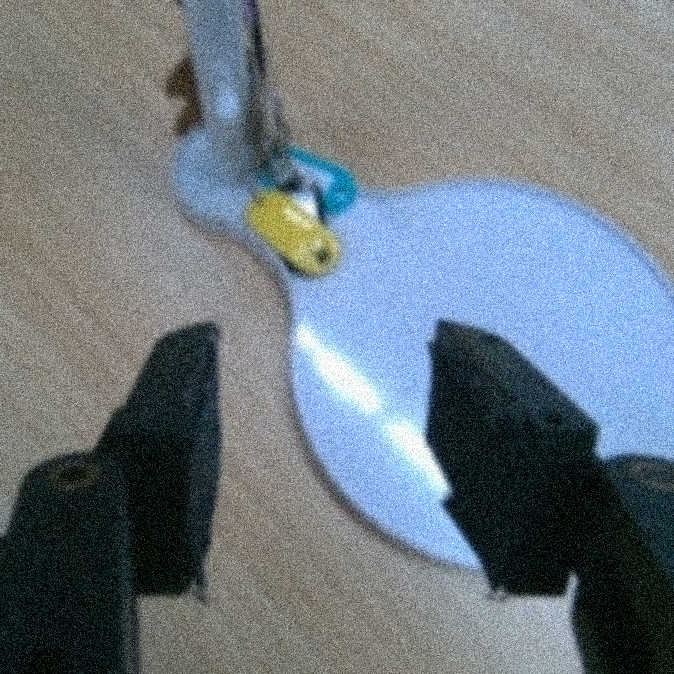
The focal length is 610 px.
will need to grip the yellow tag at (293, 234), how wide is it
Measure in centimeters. 2.2 cm
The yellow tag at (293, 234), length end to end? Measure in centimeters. 4.8 cm
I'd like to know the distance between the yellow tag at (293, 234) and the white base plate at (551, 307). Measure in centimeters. 11.5 cm
